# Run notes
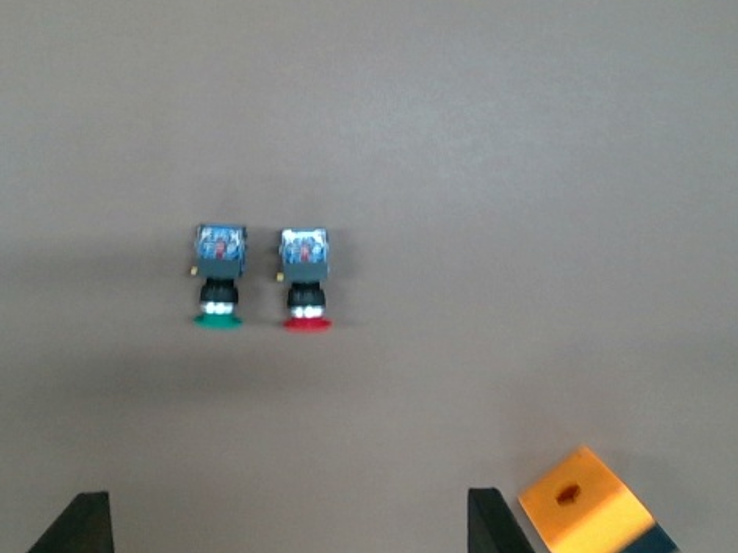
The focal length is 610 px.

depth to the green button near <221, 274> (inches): 17.5
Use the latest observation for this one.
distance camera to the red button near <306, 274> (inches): 17.6
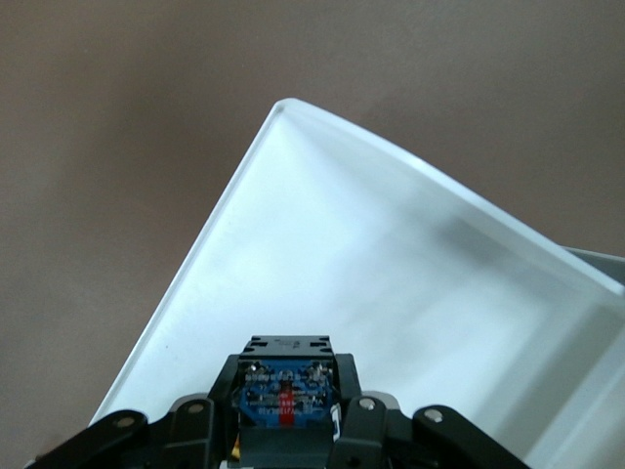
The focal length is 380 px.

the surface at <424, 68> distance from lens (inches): 14.0
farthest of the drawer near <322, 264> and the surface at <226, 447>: drawer near <322, 264>
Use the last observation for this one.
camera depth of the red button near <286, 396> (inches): 5.0
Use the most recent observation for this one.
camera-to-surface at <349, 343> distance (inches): 10.3
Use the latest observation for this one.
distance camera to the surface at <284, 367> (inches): 5.3
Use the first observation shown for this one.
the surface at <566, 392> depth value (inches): 19.6
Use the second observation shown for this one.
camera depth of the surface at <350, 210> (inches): 9.7
